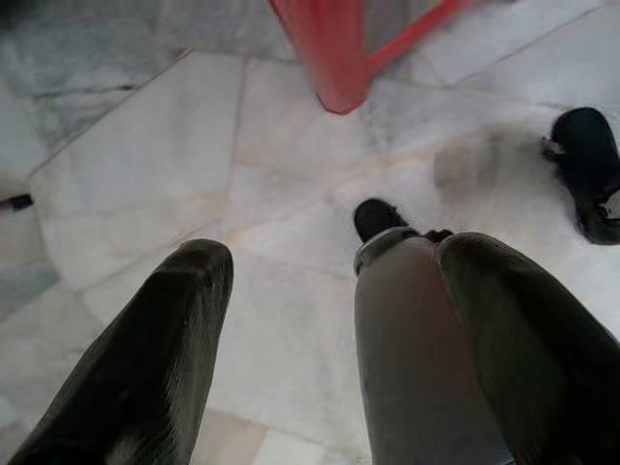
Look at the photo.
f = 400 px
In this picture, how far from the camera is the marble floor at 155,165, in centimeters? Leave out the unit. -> 66.9
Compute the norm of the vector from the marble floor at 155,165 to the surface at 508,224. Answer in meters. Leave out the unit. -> 0.585
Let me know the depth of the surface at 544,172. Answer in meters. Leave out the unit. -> 0.576
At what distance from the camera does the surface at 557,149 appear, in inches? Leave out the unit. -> 21.8
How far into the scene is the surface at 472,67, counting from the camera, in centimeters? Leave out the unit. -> 57.3
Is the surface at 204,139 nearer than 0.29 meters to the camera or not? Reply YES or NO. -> NO.
